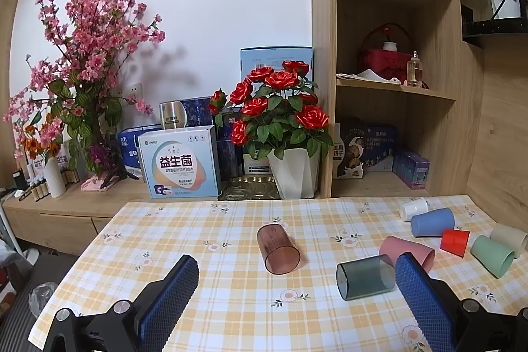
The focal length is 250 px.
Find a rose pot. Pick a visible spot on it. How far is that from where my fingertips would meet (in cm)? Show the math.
Where the fingertips would meet: at (295, 248), depth ≈ 13.1 cm
Rose pot: at (295, 173), depth ≈ 71.4 cm
Forward = object depth - fingertip depth = 71.4 - 13.1 = 58.3 cm
Right of the fingertips ≈ 0.2 cm
Down from the fingertips ≈ -7.0 cm
Straight-line distance = √(forward² + right² + down²) = √(58.3² + 0.2² + (-7.0)²) = 58.7 cm
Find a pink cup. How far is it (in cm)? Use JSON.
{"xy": [392, 246], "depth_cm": 45.1}
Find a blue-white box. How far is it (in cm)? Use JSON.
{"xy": [178, 160], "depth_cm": 74.6}
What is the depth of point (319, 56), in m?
0.71
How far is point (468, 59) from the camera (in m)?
0.57
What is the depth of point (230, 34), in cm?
83.5
